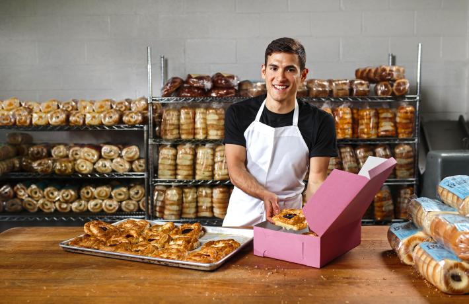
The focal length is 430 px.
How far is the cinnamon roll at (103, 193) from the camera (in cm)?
388.7
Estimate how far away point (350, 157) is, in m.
3.75
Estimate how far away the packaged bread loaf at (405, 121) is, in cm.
370.1
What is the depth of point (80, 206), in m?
3.90
